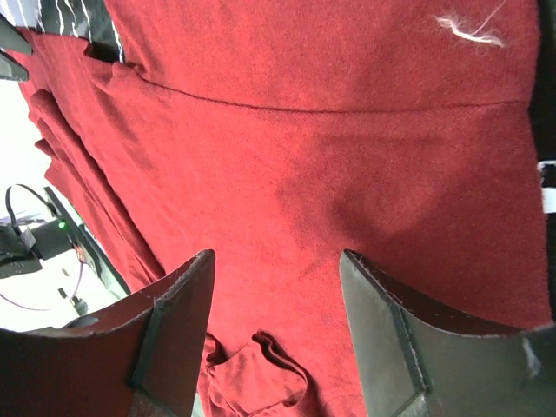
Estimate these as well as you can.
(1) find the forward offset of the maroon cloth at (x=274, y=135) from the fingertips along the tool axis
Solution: Roughly 0.043m ahead of the tips.
